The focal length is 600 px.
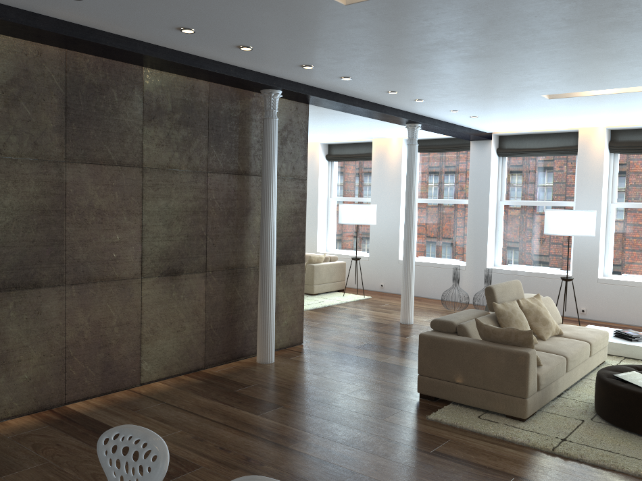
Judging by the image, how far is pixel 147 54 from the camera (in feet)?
16.1

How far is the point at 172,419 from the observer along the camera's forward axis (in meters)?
4.72

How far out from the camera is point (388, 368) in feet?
20.8

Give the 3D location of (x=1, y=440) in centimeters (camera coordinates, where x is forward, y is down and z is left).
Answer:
(425, 141, 225)

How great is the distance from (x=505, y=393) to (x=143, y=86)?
13.4 feet

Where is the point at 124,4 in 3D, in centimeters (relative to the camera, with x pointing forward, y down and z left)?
(394, -155, 129)

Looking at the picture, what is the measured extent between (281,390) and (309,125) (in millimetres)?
5466

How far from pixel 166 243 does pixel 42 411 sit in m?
1.76

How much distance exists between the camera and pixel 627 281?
900cm

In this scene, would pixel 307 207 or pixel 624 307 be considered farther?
pixel 307 207

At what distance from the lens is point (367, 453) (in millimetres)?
4159

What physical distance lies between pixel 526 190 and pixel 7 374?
8444 mm

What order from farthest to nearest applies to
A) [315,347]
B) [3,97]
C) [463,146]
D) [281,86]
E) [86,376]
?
[463,146] > [315,347] > [281,86] > [86,376] > [3,97]

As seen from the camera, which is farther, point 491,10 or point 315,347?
point 315,347

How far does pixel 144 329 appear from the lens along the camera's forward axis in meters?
5.55

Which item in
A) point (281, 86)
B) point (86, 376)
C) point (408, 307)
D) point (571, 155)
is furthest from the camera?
point (571, 155)

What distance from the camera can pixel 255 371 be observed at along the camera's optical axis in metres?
6.11

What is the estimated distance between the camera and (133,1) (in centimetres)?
388

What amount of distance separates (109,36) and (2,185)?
139cm

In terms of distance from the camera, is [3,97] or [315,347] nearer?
[3,97]

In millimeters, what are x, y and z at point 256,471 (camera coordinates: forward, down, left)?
(3846, 1480, 412)

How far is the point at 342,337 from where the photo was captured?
7.73 m

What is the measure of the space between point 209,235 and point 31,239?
1788mm
